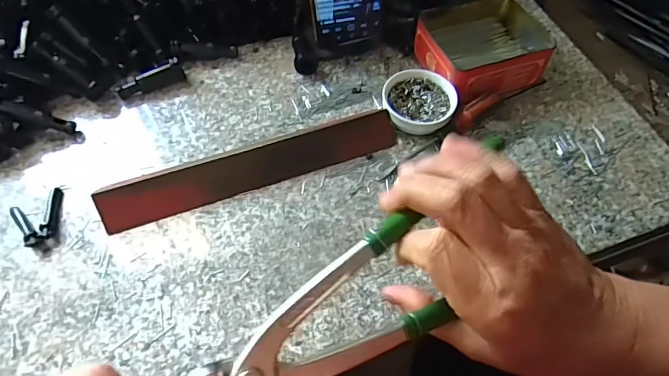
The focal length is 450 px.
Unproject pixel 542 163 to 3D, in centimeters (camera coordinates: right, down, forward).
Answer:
(20.5, -2.4, 42.6)

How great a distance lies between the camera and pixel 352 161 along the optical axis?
42.7 centimetres

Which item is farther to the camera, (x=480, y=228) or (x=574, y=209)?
(x=574, y=209)

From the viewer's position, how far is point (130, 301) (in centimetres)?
35.4

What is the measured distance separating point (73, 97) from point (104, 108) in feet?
0.107

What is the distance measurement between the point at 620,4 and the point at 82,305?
0.710 m

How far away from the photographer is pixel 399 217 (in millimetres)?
217

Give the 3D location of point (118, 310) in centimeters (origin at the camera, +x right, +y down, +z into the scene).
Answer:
(-16.1, 9.2, 35.0)

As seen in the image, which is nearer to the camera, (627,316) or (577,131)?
(627,316)

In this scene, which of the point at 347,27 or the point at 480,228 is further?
the point at 347,27

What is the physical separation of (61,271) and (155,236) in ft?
0.238

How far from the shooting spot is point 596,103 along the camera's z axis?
1.537ft

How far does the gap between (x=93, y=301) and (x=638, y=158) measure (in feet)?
1.659

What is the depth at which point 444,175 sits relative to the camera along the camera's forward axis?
209mm

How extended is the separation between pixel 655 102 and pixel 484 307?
473 millimetres

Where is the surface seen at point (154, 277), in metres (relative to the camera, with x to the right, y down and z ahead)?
(-0.140, 0.070, 0.365)

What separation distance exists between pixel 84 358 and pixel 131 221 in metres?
0.109

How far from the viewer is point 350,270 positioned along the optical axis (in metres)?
0.210

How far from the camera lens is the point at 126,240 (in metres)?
0.384

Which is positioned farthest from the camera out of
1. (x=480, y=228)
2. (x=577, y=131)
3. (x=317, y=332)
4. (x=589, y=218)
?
(x=577, y=131)

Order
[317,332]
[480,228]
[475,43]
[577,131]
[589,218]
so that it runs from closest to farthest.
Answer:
[480,228], [317,332], [589,218], [577,131], [475,43]

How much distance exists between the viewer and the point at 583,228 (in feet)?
1.261

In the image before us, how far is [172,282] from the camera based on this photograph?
0.362m
